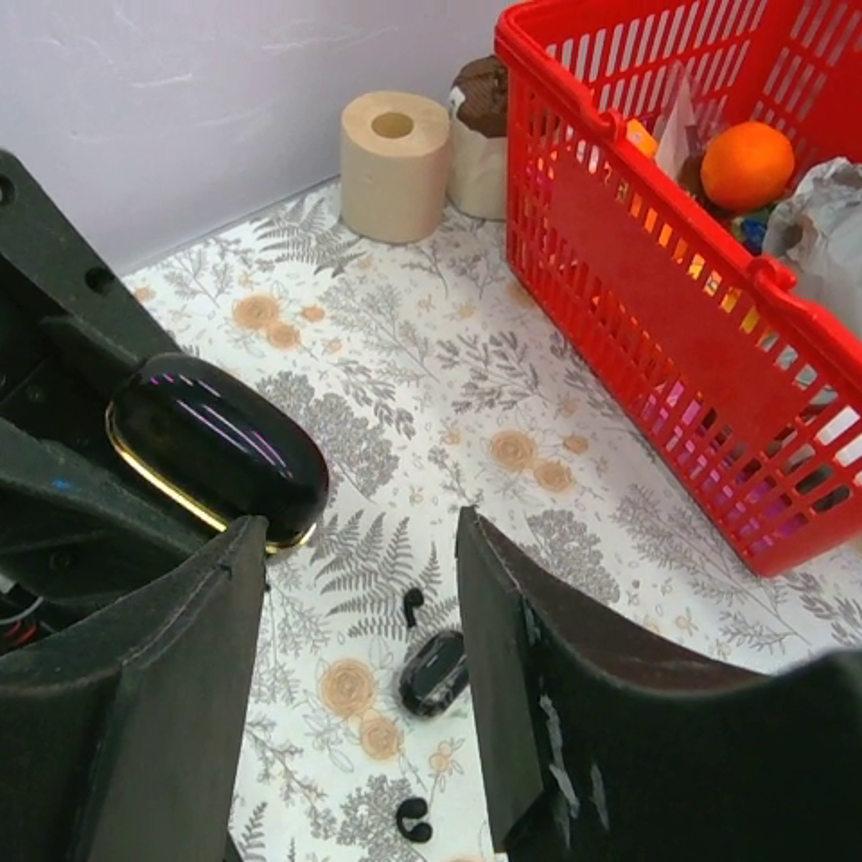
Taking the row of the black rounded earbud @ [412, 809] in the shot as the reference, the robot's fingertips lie above it.
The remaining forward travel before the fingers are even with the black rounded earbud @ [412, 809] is 1.1 inches.
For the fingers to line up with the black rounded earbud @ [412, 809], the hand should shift 1.2 inches to the right.
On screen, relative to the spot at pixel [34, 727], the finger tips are higher.
